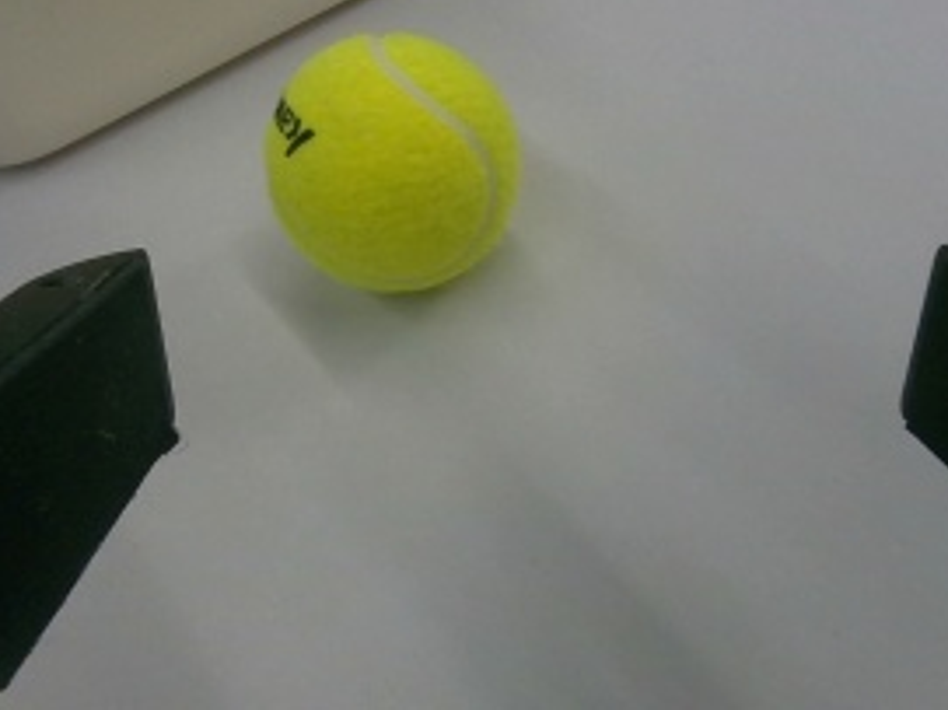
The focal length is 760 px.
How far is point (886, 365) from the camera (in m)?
0.191
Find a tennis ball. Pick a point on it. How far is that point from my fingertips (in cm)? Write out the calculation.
Where the fingertips would meet: pixel (541, 334), depth ≈ 11.2 cm
Tennis ball: pixel (397, 159), depth ≈ 17.2 cm
Ahead = object depth - fingertip depth = 17.2 - 11.2 = 6.0 cm
Right of the fingertips ≈ -2.8 cm
Down from the fingertips ≈ -3.6 cm
Straight-line distance = sqrt(ahead^2 + right^2 + down^2) = sqrt(6.0^2 + (-2.8)^2 + (-3.6)^2) = 7.5 cm
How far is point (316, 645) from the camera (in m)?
0.157
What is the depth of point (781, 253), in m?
0.218
